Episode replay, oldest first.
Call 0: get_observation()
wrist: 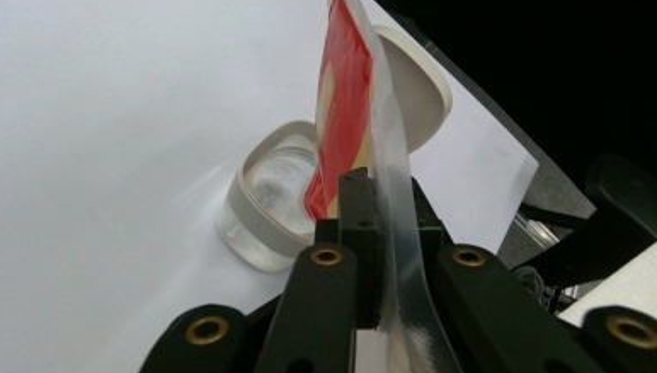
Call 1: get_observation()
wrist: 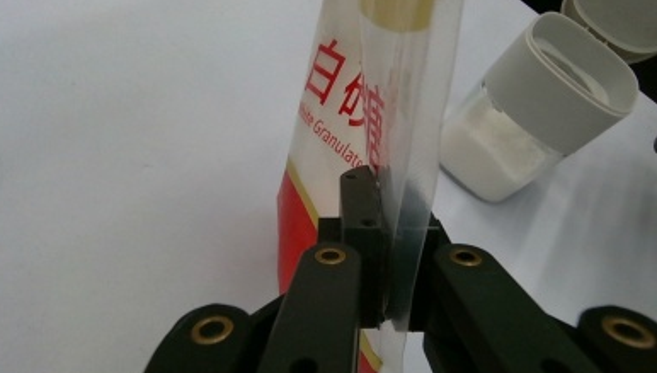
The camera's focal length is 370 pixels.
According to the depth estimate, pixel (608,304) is 26 cm from the camera.
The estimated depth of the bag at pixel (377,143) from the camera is 10 cm.
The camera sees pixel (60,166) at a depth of 19 cm.
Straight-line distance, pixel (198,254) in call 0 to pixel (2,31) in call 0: 23 cm.
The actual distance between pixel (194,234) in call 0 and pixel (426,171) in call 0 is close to 25 cm.
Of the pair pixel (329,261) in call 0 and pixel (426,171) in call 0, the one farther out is pixel (426,171) in call 0.
